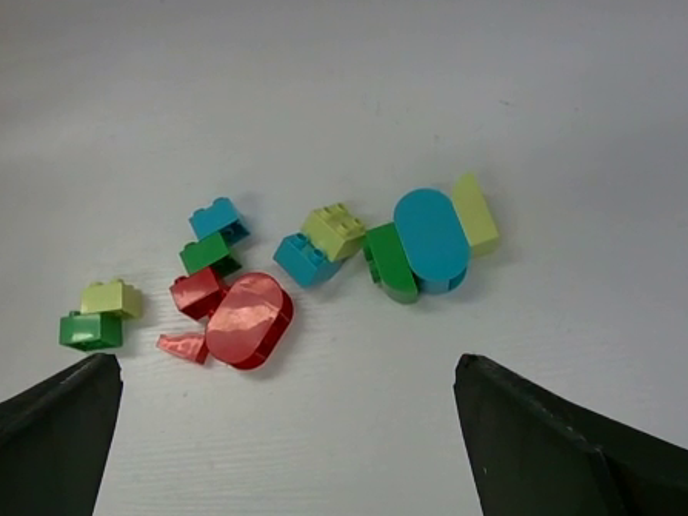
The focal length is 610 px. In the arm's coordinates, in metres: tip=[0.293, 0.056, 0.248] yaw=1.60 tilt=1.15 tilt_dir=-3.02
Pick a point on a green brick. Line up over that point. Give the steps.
Green brick: pixel (208, 253)
Going straight down, the gripper lands at: (373, 424)
Error right in the image ~ -0.102 m
Error up in the image ~ 0.112 m
Image right, in the arm's axes = (cos(yaw), sin(yaw)) = (cos(1.60), sin(1.60)) = (-0.029, 1.000)
Image up, in the arm's axes = (-sin(yaw), cos(yaw)) = (-1.000, -0.029)
Move = error right * image right + error up * image up = -0.102 * (-0.029, 1.000) + 0.112 * (-1.000, -0.029) = (-0.109, -0.105) m
Goal = tip + move = (0.293, 0.056) + (-0.109, -0.105) = (0.184, -0.049) m
Distance to move = sqrt((-0.109)**2 + (-0.105)**2) = 0.151 m
Lined up already (within 0.02 m)? 0.151 >= 0.02, so no
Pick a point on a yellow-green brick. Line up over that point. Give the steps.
Yellow-green brick: pixel (471, 208)
Going straight down, the gripper lands at: (373, 424)
Error right in the image ~ 0.070 m
Error up in the image ~ 0.127 m
Image right, in the arm's axes = (cos(yaw), sin(yaw)) = (cos(1.60), sin(1.60)) = (-0.029, 1.000)
Image up, in the arm's axes = (-sin(yaw), cos(yaw)) = (-1.000, -0.029)
Move = error right * image right + error up * image up = 0.070 * (-0.029, 1.000) + 0.127 * (-1.000, -0.029) = (-0.129, 0.066) m
Goal = tip + move = (0.293, 0.056) + (-0.129, 0.066) = (0.164, 0.122) m
Distance to move = sqrt((-0.129)**2 + 0.066**2) = 0.145 m
Lined up already (within 0.02 m)? 0.145 >= 0.02, so no
